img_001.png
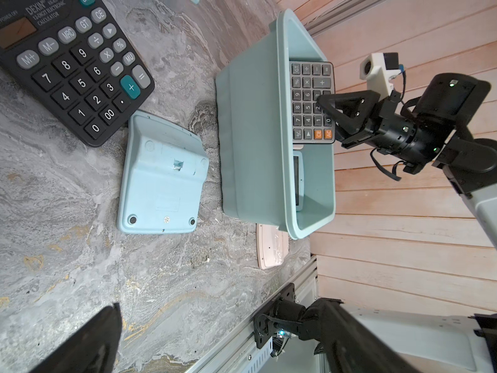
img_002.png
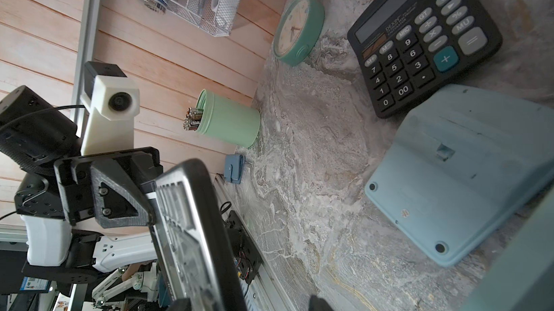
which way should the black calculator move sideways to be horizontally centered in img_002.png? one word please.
Left
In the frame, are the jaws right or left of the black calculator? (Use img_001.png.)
Right
